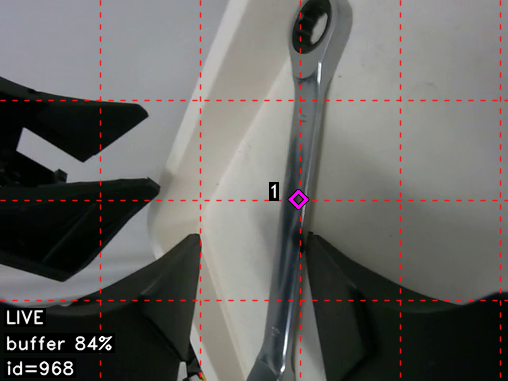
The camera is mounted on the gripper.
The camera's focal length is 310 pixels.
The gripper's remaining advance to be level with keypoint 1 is 0.022 metres.
